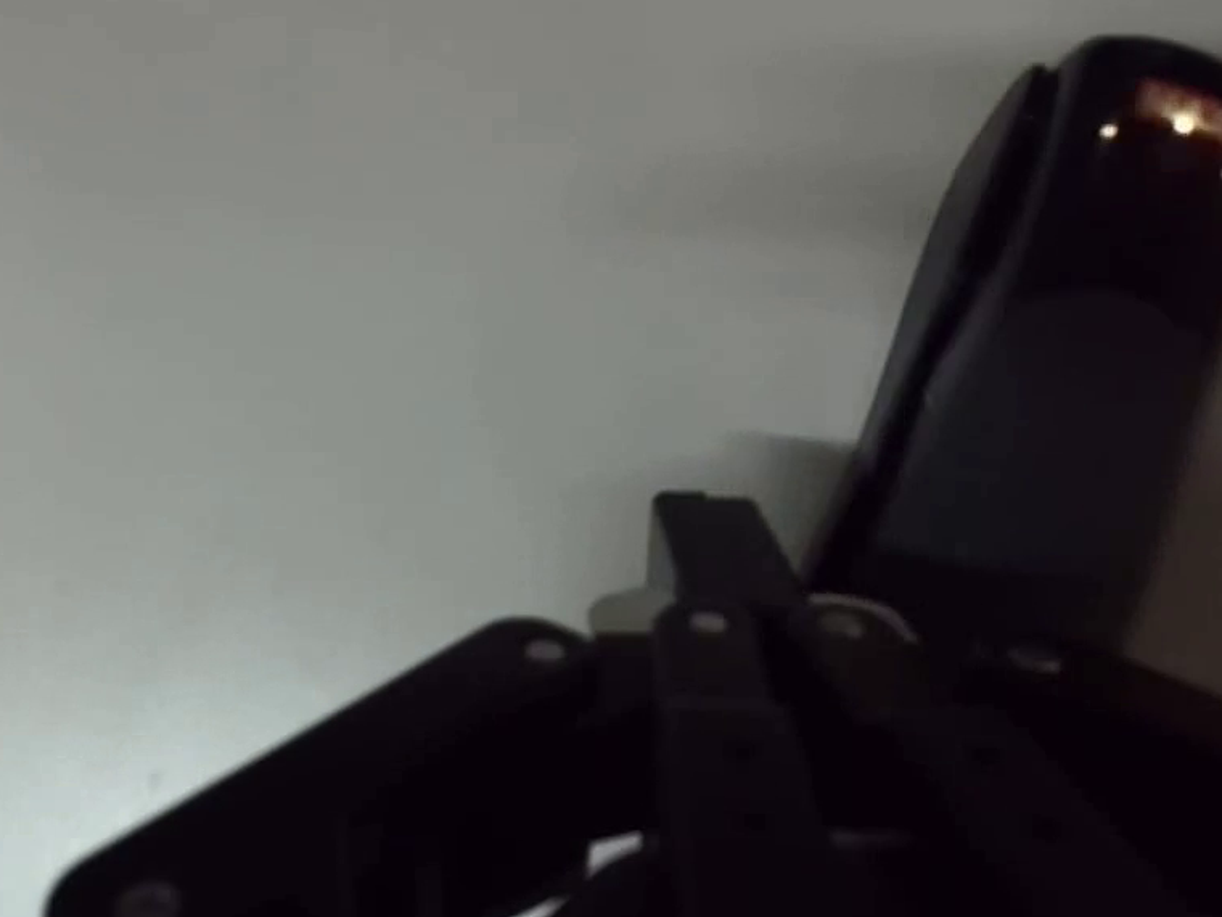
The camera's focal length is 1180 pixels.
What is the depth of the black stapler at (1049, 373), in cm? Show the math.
True span ~ 9.6 cm
Edge pixels: (955, 630), (1170, 44)
Span in pixels = sqrt((1170 - 955)**2 + (630 - 44)**2) = 624 px
Depth = focal length * true span / span in pixels = 1180 * 9.6 / 624 = 18.2 cm
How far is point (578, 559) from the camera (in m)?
0.228
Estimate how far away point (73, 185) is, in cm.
24.7
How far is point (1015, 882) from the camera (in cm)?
8.3
